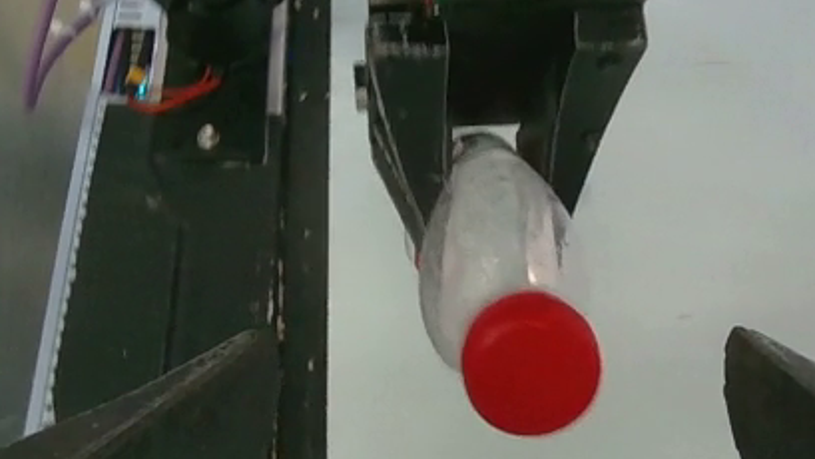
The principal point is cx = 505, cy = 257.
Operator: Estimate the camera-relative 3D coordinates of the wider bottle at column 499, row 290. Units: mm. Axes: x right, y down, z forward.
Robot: [-1, 9, 195]
